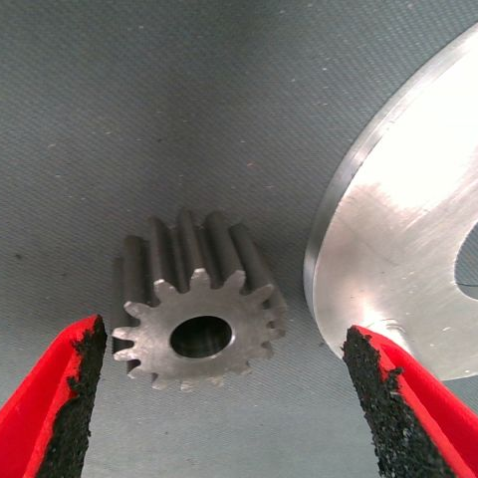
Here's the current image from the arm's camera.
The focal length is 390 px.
- To pick up the gear, how wide is it across? Use inches.
- Roughly 1.6 inches.
- Depth of the gear from the viewer? Use inches.
- Maybe 3.3 inches.
